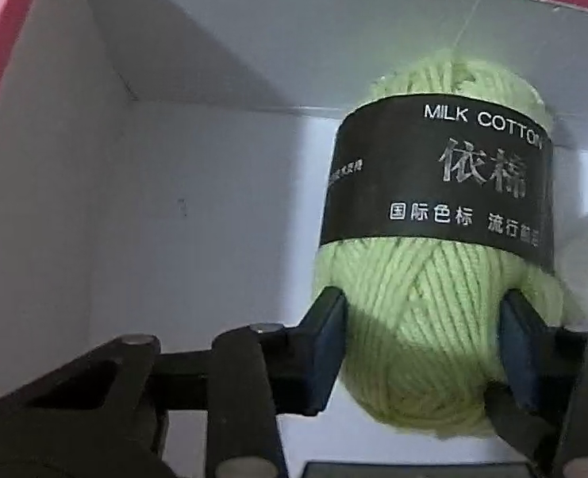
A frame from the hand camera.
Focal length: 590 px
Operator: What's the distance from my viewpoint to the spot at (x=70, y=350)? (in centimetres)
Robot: ~18.8 centimetres
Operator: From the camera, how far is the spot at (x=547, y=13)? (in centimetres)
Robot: ~14.6 centimetres
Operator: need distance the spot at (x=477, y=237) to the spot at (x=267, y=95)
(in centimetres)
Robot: ~11.1 centimetres
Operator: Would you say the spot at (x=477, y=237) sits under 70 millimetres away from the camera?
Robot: nope
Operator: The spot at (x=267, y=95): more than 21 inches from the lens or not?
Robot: nope
